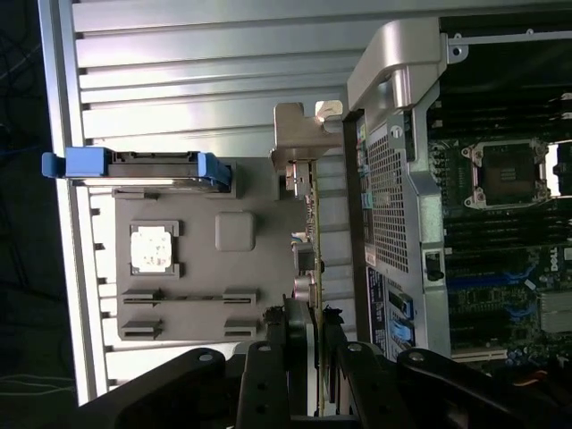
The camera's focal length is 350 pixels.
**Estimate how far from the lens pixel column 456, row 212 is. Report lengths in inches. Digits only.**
15.3

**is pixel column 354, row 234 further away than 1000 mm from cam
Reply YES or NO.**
NO

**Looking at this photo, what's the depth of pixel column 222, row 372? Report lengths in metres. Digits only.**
0.100

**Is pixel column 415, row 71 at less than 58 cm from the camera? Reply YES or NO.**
YES

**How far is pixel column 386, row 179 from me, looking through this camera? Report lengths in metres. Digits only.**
0.299

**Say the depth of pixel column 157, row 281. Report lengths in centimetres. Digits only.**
39.6

